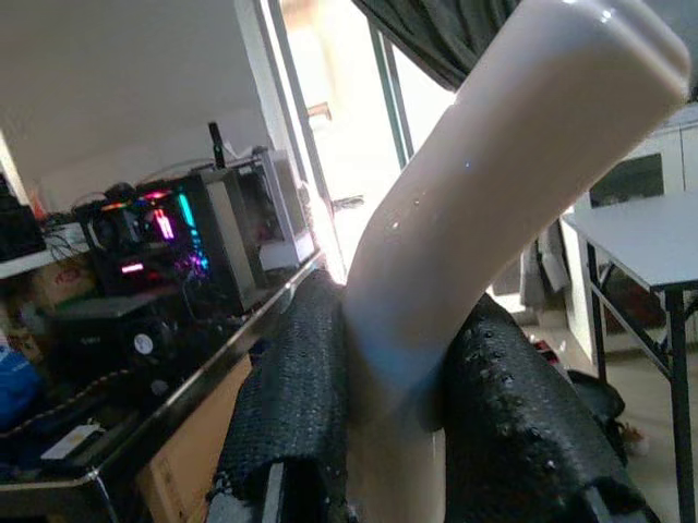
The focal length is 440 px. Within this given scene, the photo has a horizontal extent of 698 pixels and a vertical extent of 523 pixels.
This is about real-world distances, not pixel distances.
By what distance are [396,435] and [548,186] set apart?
4.9cm

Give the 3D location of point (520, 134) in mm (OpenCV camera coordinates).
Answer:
(23, -17, 60)

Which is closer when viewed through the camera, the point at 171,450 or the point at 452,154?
the point at 452,154

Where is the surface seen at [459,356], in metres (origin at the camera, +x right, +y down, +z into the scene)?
(0.017, 0.015, 0.068)

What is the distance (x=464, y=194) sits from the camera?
0.064 meters

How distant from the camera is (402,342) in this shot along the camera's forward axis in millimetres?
71

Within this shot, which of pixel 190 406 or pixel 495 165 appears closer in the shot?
pixel 495 165

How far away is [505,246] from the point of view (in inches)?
2.63

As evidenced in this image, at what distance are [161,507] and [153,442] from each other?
0.117 meters

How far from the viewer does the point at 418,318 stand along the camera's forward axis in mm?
69

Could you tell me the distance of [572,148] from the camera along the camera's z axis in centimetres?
6.0

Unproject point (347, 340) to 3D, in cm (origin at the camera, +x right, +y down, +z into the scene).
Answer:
(-0.1, 1.4, 7.5)

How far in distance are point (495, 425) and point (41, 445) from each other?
994 millimetres

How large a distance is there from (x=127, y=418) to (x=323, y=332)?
2.943 feet

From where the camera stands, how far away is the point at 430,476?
0.284 feet

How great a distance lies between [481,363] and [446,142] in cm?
3.2

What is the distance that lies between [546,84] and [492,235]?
0.021 meters

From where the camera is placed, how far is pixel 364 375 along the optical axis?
7.5cm

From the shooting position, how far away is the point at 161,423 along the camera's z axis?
0.813 metres

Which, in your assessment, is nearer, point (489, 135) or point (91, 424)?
point (489, 135)

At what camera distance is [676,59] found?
0.195 ft
